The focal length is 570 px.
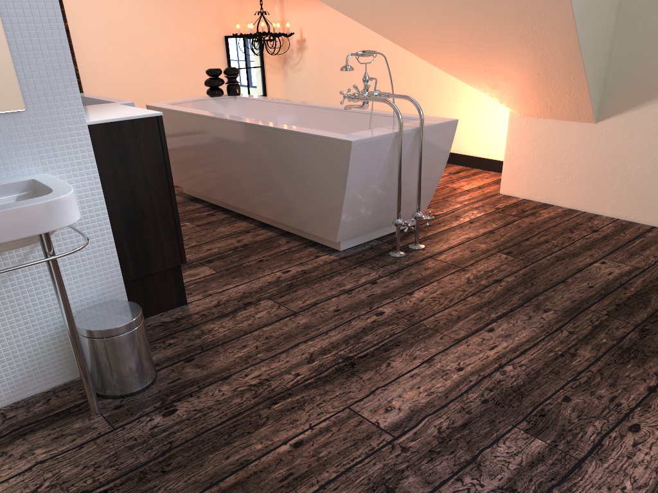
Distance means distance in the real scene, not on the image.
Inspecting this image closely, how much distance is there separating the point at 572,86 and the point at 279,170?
1.76 meters

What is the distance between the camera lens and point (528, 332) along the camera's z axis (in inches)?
89.5

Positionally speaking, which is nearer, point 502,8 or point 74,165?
point 74,165

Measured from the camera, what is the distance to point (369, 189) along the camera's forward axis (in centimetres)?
287

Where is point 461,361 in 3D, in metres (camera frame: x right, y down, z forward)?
(0.49, 0.34, 2.10)

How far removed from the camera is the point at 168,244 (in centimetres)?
241

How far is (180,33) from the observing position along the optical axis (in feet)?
17.9

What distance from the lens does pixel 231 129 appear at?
332 cm

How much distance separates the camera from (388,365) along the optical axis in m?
2.09

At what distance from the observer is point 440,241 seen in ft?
10.6

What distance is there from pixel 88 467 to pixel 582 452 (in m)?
1.44

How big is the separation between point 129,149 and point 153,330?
0.74 metres

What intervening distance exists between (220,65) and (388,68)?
10.9 feet

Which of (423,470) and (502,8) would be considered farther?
(502,8)

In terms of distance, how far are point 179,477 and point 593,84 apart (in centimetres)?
302

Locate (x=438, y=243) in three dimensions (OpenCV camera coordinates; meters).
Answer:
(0.61, -0.14, 3.20)

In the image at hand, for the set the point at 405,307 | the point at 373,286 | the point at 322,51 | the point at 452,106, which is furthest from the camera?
the point at 322,51

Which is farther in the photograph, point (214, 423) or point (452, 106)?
point (452, 106)

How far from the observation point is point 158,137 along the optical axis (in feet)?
7.31

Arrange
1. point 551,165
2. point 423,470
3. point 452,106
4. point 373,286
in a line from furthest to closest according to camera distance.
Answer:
point 452,106 > point 551,165 > point 373,286 > point 423,470

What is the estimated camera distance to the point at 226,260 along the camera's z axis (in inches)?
120

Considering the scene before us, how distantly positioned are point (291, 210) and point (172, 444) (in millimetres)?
1698

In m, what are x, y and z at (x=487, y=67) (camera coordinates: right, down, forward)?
(0.99, -1.27, 3.57)
